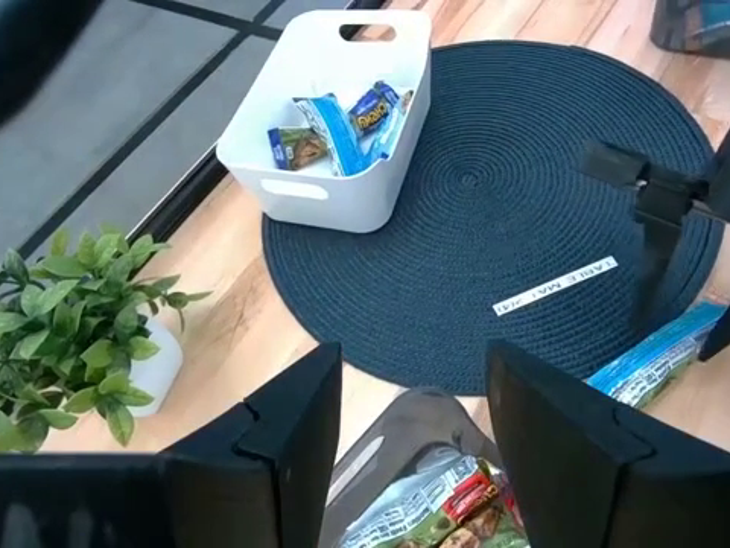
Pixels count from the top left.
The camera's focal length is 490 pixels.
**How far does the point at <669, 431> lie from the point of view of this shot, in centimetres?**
The point at <669, 431> sits about 6.5cm away.

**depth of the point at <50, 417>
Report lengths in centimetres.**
About 27.1cm from the camera.

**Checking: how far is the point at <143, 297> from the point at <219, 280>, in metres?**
Somewhere around 0.132m.

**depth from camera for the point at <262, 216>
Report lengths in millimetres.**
Looks like 463mm.

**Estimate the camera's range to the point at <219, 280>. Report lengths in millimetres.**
436mm or so.

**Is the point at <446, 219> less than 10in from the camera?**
no

